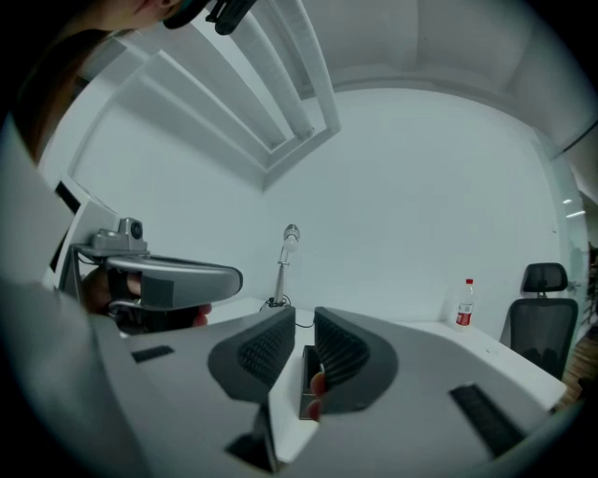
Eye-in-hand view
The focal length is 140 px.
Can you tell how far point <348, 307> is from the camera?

About 24.7 inches.

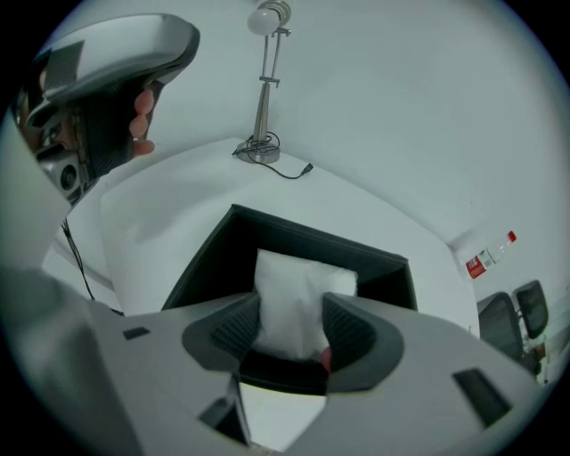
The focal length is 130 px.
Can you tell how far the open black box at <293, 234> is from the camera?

About 4.9 inches.

